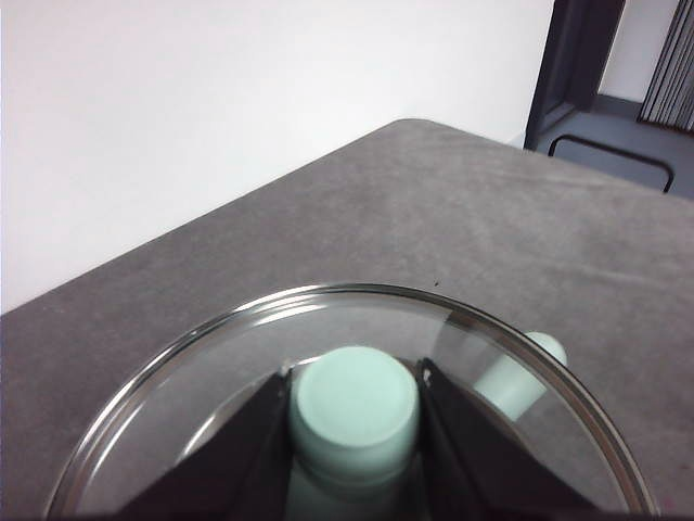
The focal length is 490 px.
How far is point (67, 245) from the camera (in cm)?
49.3
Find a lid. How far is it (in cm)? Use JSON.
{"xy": [181, 396], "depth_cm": 16.3}
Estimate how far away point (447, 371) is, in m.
0.166
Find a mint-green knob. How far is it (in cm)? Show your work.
Position in the image: (355, 401)
Opposite edges: (354, 346), (354, 487)
Size in pixels = 487 - 346 = 141 px
Physical size ≈ 3.1 cm
Depth = focal length · physical size / size in pixels = 490 · 3.1 / 141 = 10.8 cm
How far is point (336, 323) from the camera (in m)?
0.189
